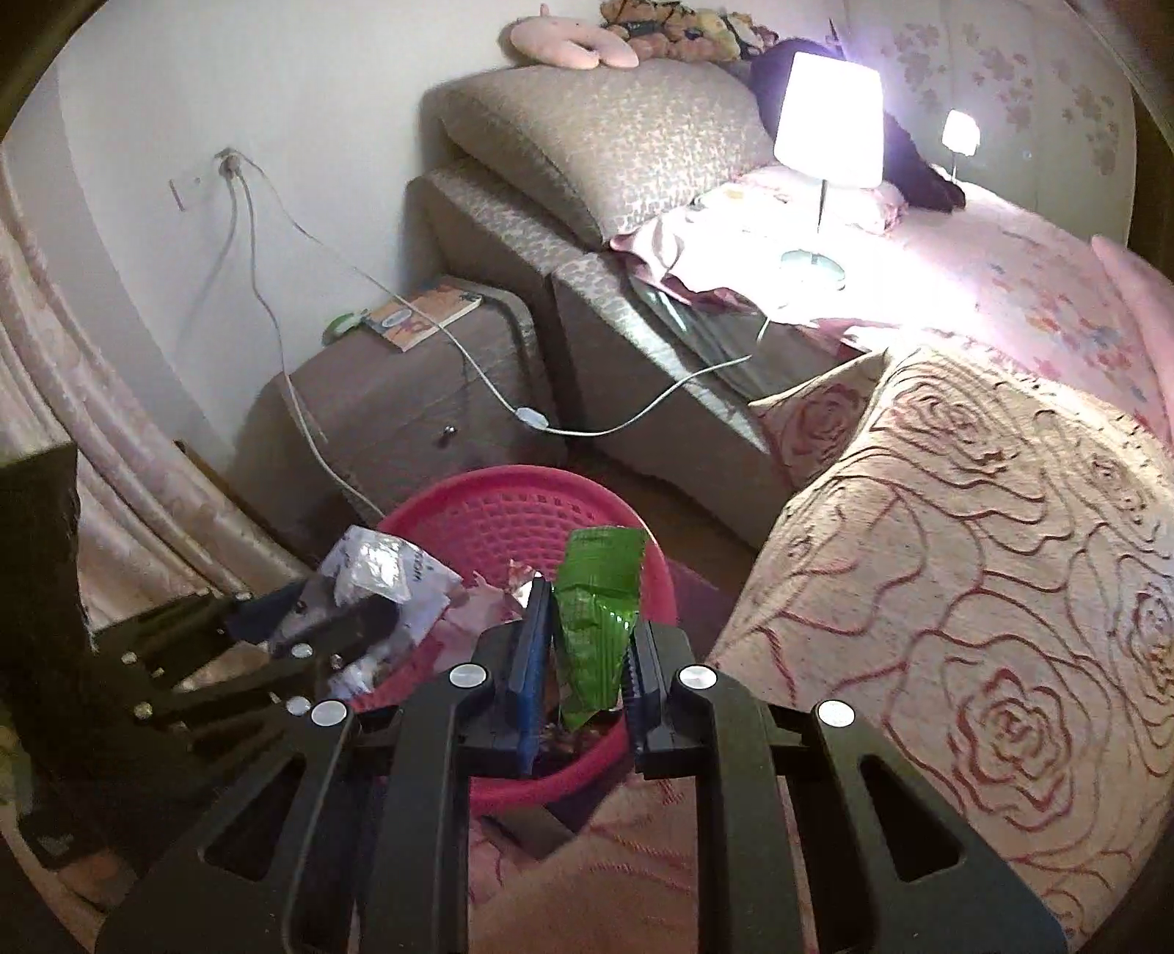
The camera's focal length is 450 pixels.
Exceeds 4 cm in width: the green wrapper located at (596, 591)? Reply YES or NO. NO
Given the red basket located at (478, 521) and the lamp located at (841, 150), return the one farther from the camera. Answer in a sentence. In this photo, of the red basket located at (478, 521) and the lamp located at (841, 150), the more distant one is the lamp.
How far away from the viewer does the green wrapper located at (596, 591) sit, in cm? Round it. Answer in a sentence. Looking through the camera, the green wrapper located at (596, 591) is about 10 cm away.
